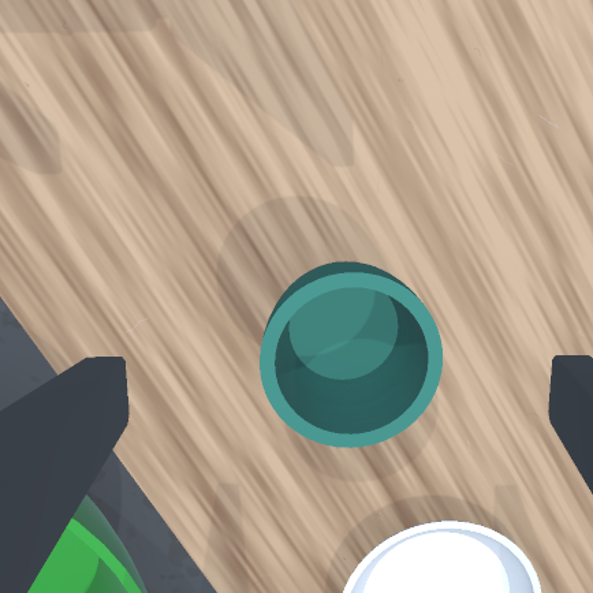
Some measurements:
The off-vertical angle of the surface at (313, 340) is 90 degrees.
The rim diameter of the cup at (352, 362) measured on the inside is 4.6 cm.
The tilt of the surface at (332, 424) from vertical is 2 degrees.
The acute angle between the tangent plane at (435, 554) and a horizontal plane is 0 degrees.
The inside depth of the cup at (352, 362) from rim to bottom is 3.6 cm.
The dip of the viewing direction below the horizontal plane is 76 degrees.
